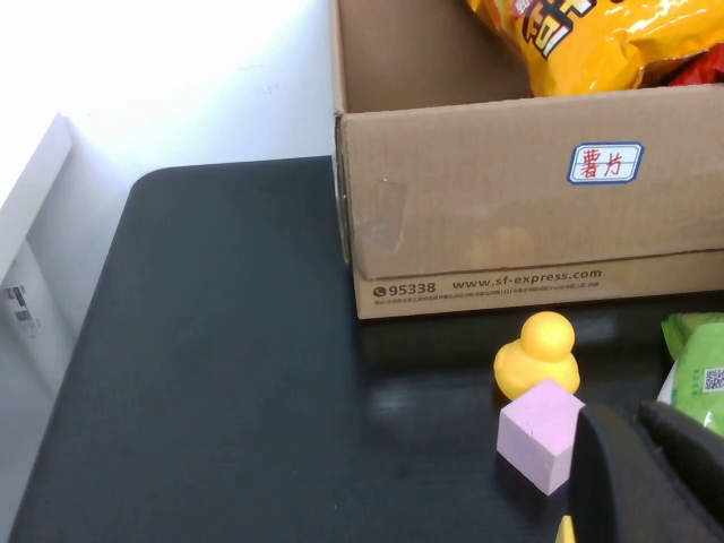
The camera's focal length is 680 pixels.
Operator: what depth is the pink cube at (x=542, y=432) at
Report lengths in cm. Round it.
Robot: Its depth is about 33cm.
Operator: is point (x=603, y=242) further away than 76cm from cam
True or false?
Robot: False.
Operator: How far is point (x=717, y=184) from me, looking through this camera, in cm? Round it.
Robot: Somewhere near 38cm.
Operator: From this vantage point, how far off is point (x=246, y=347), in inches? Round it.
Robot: Roughly 17in from the viewpoint.
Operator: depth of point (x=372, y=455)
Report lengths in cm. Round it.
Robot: Approximately 37cm.
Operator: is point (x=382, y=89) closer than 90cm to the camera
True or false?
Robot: True.
